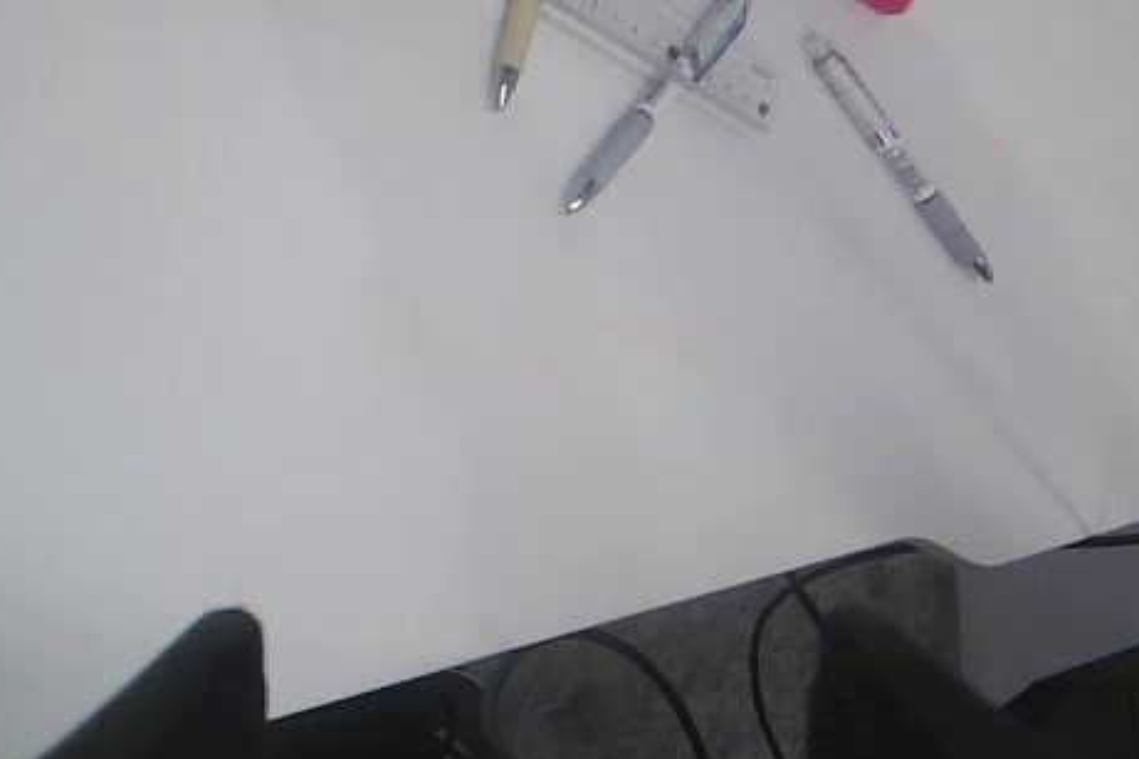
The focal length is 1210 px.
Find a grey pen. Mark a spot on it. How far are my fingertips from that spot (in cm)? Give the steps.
Where the fingertips would meet: at (543, 695), depth ≈ 12.0 cm
Grey pen: at (833, 67), depth ≈ 56.4 cm
Forward = object depth - fingertip depth = 56.4 - 12.0 = 44.4 cm
Right of the fingertips ≈ 14.2 cm
Down from the fingertips ≈ -17.3 cm
Distance = √(forward² + right² + down²) = √(44.4² + 14.2² + (-17.3)²) = 49.7 cm
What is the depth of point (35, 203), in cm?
37.4
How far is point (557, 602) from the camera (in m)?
0.460
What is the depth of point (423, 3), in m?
0.457
